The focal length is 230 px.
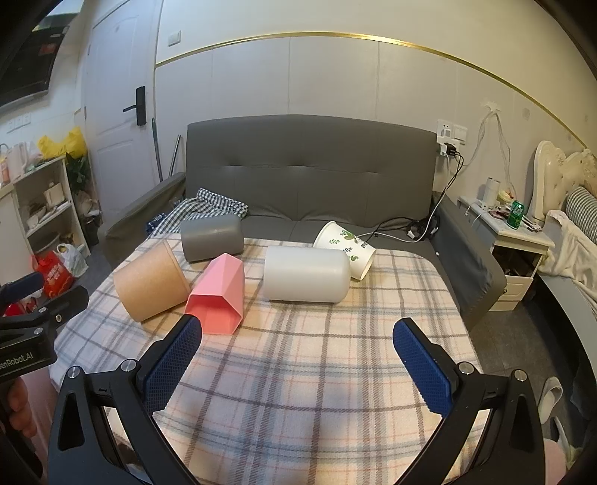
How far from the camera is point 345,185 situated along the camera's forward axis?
35.81 inches

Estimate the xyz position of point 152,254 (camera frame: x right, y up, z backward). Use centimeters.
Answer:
(-18.1, -0.4, -24.6)

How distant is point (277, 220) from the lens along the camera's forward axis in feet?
3.20

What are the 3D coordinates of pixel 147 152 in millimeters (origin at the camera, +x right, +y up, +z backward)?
(-935, 613, -1108)

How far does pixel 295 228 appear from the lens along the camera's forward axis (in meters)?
0.93

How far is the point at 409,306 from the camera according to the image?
293 mm

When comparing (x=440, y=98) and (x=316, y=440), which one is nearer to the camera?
(x=316, y=440)

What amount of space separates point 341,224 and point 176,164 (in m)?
0.96

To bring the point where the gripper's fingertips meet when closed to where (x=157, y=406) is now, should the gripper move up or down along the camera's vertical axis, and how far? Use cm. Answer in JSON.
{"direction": "down", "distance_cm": 1.9}

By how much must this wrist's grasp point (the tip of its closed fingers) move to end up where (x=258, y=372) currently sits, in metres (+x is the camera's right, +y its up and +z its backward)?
(-0.042, -0.089, -0.082)

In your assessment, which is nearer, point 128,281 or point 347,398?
point 347,398

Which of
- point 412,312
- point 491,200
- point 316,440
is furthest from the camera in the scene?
point 491,200

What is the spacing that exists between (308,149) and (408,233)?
0.54 meters

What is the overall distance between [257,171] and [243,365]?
87.2 centimetres

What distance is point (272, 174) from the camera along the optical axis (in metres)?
0.94

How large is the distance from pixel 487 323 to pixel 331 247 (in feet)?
3.71

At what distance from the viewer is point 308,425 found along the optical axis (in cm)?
16.3

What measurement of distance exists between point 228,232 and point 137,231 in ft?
2.32

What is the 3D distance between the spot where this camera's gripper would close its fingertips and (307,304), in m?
0.17

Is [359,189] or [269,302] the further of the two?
[359,189]

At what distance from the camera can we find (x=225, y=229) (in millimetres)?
355

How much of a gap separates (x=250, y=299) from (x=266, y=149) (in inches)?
30.85

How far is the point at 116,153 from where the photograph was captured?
113.1 centimetres

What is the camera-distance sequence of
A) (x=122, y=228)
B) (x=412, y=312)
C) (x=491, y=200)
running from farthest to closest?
(x=491, y=200)
(x=122, y=228)
(x=412, y=312)

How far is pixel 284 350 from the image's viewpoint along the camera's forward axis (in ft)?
0.78

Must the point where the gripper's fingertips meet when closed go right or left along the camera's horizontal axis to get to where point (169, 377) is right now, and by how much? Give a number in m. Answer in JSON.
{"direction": "left", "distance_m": 0.051}

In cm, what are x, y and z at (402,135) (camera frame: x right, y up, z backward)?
(42.4, 46.8, -78.2)
